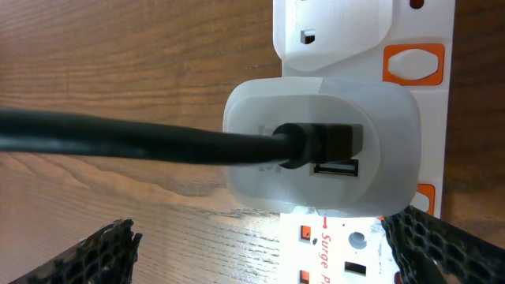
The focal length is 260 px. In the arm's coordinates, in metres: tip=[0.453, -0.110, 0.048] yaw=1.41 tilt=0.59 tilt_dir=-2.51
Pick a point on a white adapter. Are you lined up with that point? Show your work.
White adapter: at (365, 186)
Where the gripper would land: (279, 211)
Offset right in the picture ≈ 0.039 m
Offset up in the picture ≈ 0.022 m
Picture right, in the arm's axes = (cos(yaw), sin(yaw)) = (cos(1.41), sin(1.41)) = (0.160, 0.987)
Picture up, in the arm's axes = (-sin(yaw), cos(yaw)) = (-0.987, 0.160)
Move = offset right × picture right + offset up × picture up = 0.039 × (0.160, 0.987) + 0.022 × (-0.987, 0.160) = (-0.015, 0.042) m
Target = tip + move = (0.453, -0.110) + (-0.015, 0.042) = (0.438, -0.068) m
Length of the move = √((-0.015)² + 0.042²) = 0.045 m
Lined up (within 0.02 m)? 0.045 ≥ 0.02, so no
